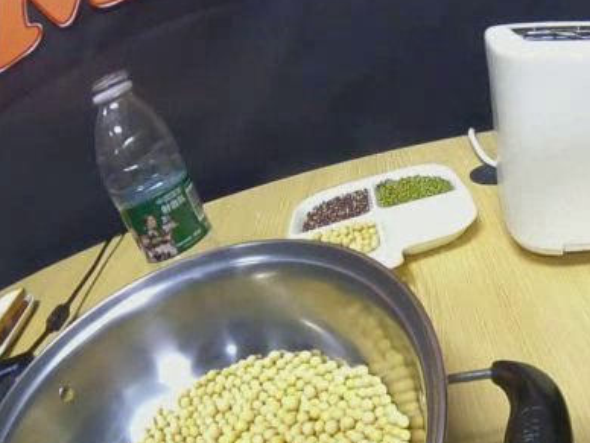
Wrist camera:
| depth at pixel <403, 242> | 342 mm. |
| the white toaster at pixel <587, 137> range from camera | 230 mm. |
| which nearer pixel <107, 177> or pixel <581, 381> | Pixel <581, 381>. |
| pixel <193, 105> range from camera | 650 mm. |
